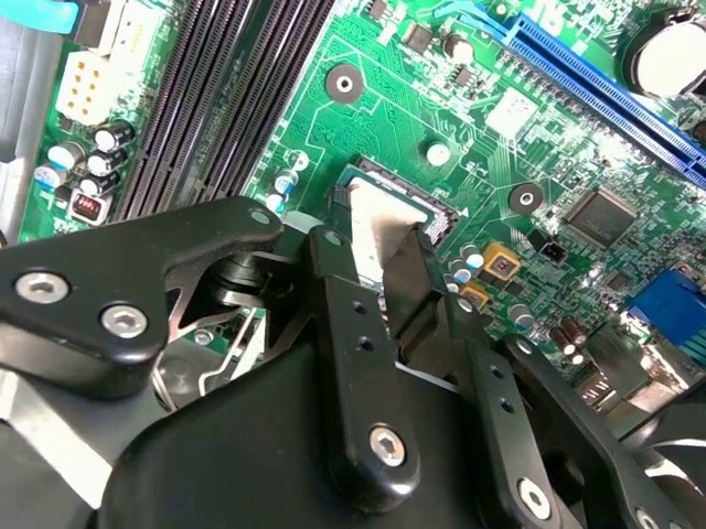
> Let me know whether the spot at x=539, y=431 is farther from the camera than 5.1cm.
Yes
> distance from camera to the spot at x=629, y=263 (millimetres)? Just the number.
168
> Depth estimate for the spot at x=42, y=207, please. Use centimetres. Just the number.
16
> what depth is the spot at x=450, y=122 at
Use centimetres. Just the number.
14
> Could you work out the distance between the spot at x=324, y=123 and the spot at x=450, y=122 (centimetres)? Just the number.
4
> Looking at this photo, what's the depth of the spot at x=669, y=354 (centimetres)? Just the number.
17
